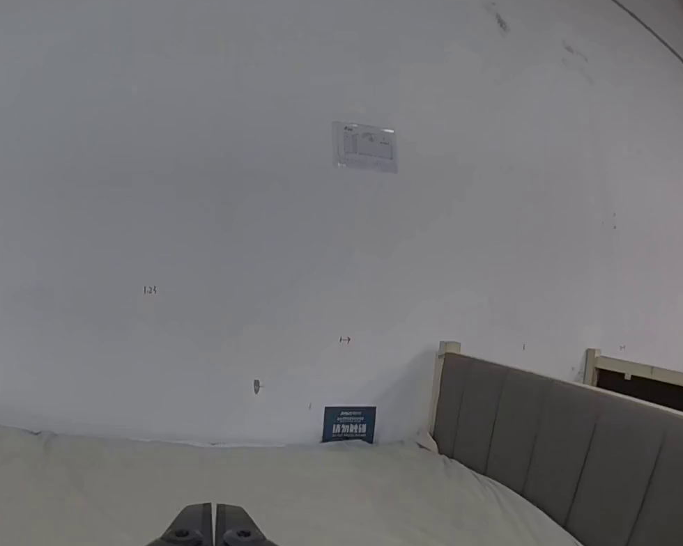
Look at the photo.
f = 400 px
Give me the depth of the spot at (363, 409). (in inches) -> 49.5 in or so.
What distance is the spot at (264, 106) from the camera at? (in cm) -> 124.3 cm from the camera.
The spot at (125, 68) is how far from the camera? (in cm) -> It's 111.1 cm away.
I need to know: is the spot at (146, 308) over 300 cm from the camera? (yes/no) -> no
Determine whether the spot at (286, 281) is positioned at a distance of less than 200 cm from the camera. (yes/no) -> yes
